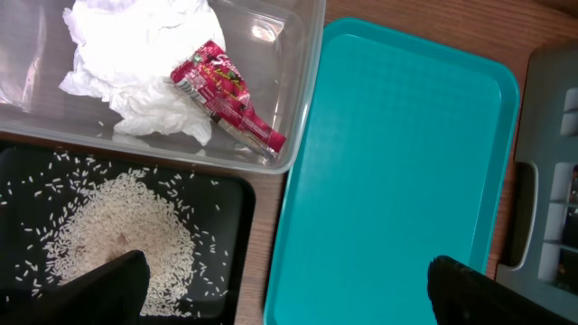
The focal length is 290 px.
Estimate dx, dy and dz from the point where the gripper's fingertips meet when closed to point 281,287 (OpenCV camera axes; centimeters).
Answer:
(-0.9, 11.9, 26.6)

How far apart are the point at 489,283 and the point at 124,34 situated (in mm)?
338

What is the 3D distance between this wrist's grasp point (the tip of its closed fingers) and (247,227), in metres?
0.261

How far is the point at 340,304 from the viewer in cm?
38.1

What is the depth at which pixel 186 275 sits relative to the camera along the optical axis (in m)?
0.337

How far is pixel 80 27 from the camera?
0.273 metres

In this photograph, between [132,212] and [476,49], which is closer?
[132,212]

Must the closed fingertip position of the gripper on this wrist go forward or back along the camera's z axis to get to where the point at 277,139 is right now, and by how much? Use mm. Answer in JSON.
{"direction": "forward", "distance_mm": 174}

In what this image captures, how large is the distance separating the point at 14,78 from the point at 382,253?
0.456 meters

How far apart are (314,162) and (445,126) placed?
19.2 centimetres

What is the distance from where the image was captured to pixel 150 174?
0.322m

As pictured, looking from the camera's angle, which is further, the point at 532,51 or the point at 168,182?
the point at 532,51

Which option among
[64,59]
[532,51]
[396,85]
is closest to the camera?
[64,59]

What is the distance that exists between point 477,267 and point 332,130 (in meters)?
0.288

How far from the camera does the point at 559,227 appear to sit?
37.4 cm

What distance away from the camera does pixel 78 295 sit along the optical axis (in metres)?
0.065

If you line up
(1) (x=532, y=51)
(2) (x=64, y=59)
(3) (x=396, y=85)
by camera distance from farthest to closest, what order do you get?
(1) (x=532, y=51)
(3) (x=396, y=85)
(2) (x=64, y=59)

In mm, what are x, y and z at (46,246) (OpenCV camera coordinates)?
(-255, 86, 305)

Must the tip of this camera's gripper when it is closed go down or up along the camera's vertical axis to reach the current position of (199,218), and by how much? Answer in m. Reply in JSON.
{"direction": "down", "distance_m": 0.030}

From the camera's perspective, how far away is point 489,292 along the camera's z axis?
2.71 inches

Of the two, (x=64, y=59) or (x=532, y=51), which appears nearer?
(x=64, y=59)

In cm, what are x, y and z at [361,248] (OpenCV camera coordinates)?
(9.4, 11.1, 38.3)

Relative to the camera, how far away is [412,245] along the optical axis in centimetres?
39.8

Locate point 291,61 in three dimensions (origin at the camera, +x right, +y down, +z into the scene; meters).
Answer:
(0.002, -0.119, 0.341)

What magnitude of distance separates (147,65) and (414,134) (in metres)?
0.330

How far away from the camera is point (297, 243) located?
363mm

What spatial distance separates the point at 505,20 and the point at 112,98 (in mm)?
519
